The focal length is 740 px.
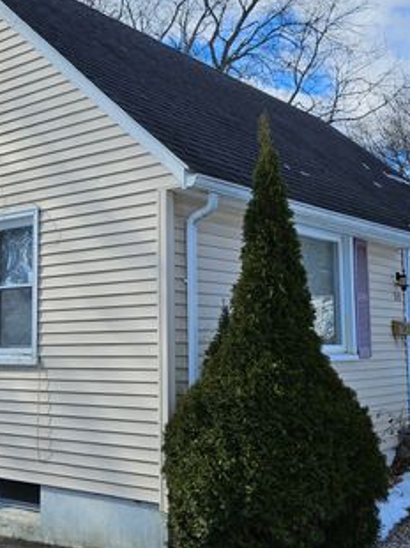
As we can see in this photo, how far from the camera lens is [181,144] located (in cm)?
650

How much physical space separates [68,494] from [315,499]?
241cm

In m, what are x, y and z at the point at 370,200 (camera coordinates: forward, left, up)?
(9.69, -2.11, 0.94)

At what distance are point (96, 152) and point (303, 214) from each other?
85.8 inches

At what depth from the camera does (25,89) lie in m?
7.33

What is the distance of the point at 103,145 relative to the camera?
6.58 m

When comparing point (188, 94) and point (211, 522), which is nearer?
point (211, 522)

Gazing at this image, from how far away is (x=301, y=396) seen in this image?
217 inches

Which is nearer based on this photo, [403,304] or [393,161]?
[403,304]

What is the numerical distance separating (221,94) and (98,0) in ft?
49.2

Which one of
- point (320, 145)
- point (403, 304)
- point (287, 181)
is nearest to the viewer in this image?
point (287, 181)

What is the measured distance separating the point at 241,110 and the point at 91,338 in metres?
4.94

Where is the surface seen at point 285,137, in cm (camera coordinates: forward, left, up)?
(1068, -114, 195)

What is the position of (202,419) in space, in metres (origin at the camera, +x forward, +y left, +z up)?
(5.46, 0.02, -1.08)

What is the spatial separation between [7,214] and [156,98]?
1996 millimetres

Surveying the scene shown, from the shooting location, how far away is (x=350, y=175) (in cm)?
1071

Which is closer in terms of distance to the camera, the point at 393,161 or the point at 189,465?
the point at 189,465

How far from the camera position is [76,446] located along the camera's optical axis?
21.3 feet

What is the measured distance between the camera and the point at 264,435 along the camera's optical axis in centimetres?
528

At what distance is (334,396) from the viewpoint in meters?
5.87

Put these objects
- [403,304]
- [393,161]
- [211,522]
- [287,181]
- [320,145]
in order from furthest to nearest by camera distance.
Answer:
[393,161]
[320,145]
[403,304]
[287,181]
[211,522]

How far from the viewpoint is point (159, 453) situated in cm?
591

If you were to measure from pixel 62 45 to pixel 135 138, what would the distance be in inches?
68.2
